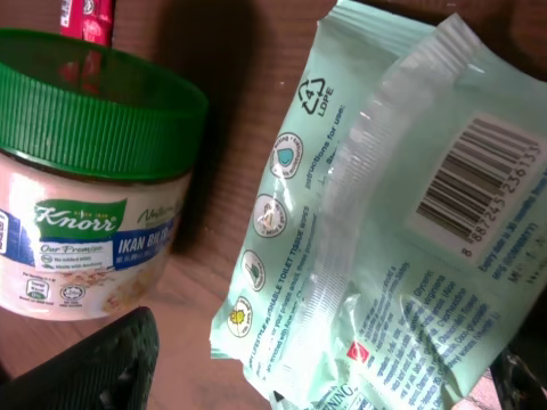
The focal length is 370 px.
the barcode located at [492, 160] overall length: 2.7 cm
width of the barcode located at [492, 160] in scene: 1.6 cm
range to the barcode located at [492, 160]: 7.2 cm
